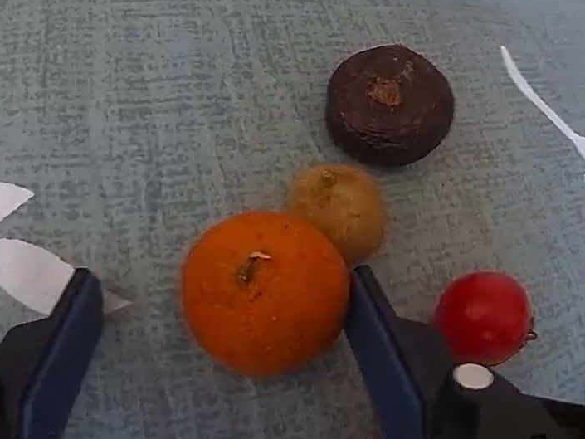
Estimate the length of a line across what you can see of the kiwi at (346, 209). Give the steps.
Actual size ~ 2.9 cm
Edge pixels: (301, 169), (382, 240)
Size in pixels = sqrt((382 - 301)**2 + (240 - 169)**2) = 108 px
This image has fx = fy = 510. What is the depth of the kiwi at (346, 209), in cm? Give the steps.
Depth = focal length * actual size / size in pixels = 510 * 2.9 / 108 = 13.7 cm
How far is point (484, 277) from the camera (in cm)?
12.1
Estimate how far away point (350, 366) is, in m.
0.123
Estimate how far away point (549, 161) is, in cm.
17.6
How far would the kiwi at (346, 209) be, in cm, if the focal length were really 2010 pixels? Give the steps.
Depth = focal length * actual size / size in pixels = 2010 * 2.9 / 108 = 54.0 cm
